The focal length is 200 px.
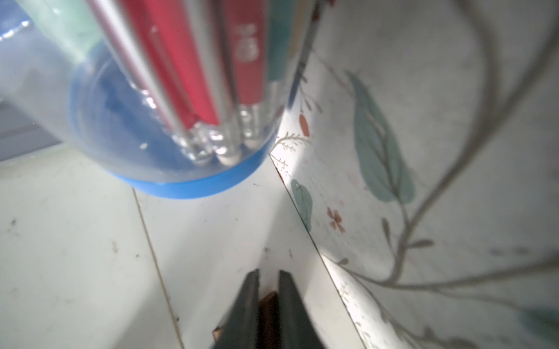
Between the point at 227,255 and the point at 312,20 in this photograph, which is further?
the point at 227,255

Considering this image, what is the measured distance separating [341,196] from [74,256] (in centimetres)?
12.1

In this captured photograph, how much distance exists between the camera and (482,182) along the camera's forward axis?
35 mm

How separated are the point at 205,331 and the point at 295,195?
73 mm

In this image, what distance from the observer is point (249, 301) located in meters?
0.073

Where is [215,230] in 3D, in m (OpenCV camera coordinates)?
(-0.029, 0.029, 0.103)

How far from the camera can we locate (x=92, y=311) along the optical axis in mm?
85

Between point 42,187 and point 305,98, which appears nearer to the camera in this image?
point 305,98

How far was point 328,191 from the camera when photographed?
0.254 feet

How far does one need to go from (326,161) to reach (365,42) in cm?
3.7

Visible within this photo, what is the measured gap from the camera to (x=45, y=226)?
0.092 meters

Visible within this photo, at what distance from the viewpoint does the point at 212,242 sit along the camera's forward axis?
101 millimetres

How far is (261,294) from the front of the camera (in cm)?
9.6

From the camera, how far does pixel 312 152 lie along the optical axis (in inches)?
3.03

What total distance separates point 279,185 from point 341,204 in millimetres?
48

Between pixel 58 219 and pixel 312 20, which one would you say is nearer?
pixel 312 20

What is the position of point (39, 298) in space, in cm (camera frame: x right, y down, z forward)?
(-9.9, 5.1, 8.4)
